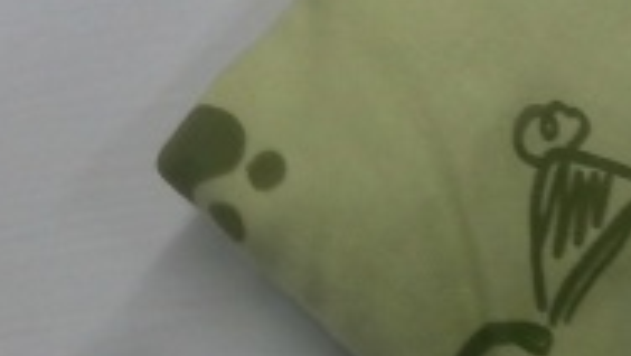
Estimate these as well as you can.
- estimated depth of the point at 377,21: 13 cm.
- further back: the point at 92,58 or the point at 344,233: The point at 92,58.
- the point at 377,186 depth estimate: 12 cm.
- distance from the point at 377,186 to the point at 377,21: 3 cm.
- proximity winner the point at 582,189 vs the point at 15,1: The point at 582,189.
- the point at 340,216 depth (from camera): 12 cm.
